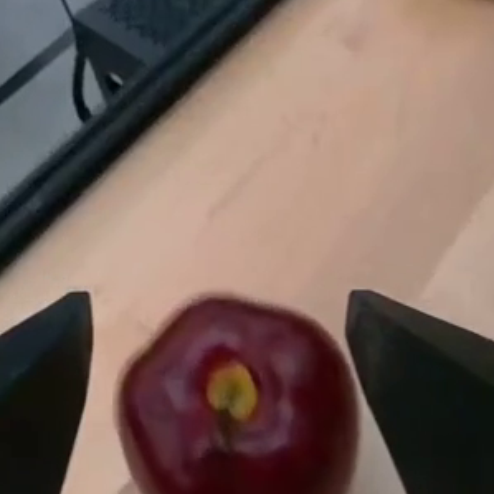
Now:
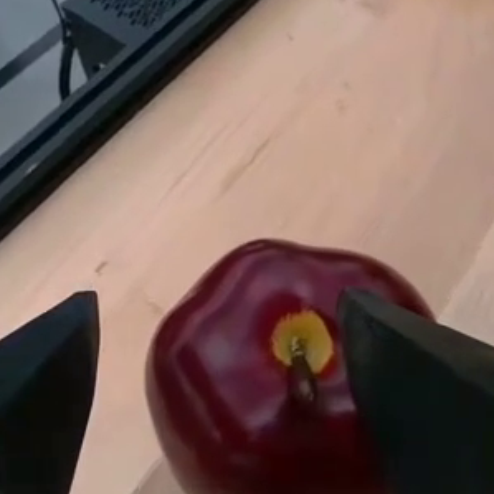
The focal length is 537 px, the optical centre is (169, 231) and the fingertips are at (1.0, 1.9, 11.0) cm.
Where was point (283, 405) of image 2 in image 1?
[213, 441]
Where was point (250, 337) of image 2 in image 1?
[194, 381]
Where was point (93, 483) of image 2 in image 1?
[83, 486]
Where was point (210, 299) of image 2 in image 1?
[168, 346]
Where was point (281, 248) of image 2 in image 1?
[231, 299]
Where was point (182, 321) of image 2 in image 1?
[144, 365]
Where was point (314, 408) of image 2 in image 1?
[237, 444]
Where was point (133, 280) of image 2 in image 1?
[124, 303]
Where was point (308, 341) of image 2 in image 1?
[235, 391]
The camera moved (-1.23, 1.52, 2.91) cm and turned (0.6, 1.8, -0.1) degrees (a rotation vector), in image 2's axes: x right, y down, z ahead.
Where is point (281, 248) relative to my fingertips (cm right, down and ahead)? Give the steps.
Same point in image 1: (231, 299)
Lens distortion: small
With the camera's turn undone = (231, 299) rotated by (-0.6, -1.8, 0.1) degrees = (214, 305)
Shift in x = 214 - 281 = -67 px
Pixels from centre = 214 - 169 = 45 px
Depth = (focal length · move right - pixels from centre · move ahead) / shift = (537 · (-1.23) - 45 · 2.91) / (-67) = (-660.51 - 130.95) / (-67) = -791.46 / (-67) = 11.8 cm
Right of the camera = (x - centre x) · depth / focal length = (281 - 169) · 11.8 / 537 = 2.5 cm
Down from the camera = (y - centre y) · depth / focal length = (248 - 231) · 11.8 / 537 = 0.4 cm
Offset = (right, down, depth) - fingertips = (2.5, 0.4, 11.8) - (1.0, 1.9, 11.0) = (1.5, -1.5, 0.8) cm
Between the fingers? maybe
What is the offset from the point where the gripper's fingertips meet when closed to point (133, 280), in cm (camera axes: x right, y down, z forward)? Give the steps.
Same point in image 1: (124, 303)
Lens distortion: small
With the camera's turn undone = (124, 303) rotated by (-0.6, -1.8, 0.1) degrees = (107, 309)
Shift in y = 309 - 280 = 29 px
Pixels from centre = 309 - 231 = 78 px
Depth = (focal length · move down - pixels from centre · move ahead) / shift = (537 · 1.52 - 78 · 2.91) / 29 = (816.24 - 226.98) / 29 = 589.26 / 29 = 20.3 cm
Right of the camera = (x - centre x) · depth / focal length = (133 - 169) · 20.3 / 537 = -1.4 cm
Down from the camera = (y - centre y) · depth / focal length = (280 - 231) · 20.3 / 537 = 1.9 cm
Offset = (right, down, depth) - fingertips = (-1.4, 1.9, 20.3) - (1.0, 1.9, 11.0) = (-2.4, 0.0, 9.3) cm
Between the fingers? no
